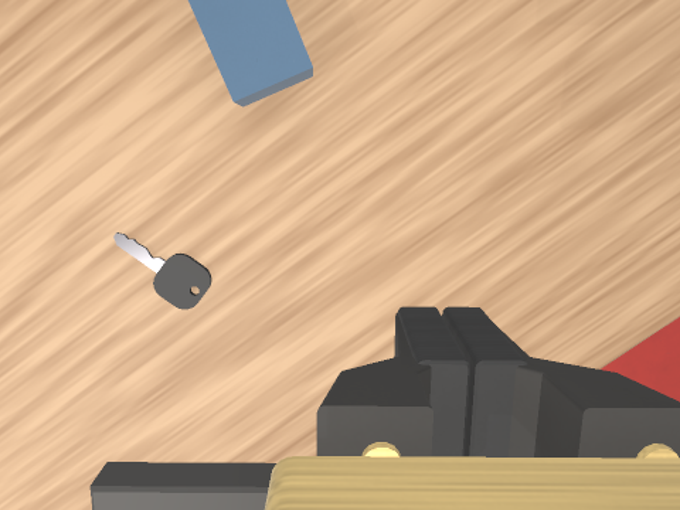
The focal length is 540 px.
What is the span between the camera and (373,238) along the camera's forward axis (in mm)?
227

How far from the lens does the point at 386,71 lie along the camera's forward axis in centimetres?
21.3

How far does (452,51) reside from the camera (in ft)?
0.697

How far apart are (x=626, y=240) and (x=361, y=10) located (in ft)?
0.483

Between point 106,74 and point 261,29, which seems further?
point 106,74

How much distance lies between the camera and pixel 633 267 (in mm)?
235

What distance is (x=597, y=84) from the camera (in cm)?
21.8

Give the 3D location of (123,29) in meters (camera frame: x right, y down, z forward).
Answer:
(-0.082, -0.086, 0.205)

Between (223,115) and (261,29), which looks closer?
(261,29)

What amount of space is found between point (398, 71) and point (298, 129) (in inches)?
1.81

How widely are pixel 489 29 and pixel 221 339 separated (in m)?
0.168

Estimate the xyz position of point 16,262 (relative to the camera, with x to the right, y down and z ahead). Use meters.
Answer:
(-0.133, 0.003, 0.222)

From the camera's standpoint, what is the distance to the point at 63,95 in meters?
0.209

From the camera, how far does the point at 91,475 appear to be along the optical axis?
0.243 metres

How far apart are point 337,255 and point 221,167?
0.060 m

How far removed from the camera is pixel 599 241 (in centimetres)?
23.2
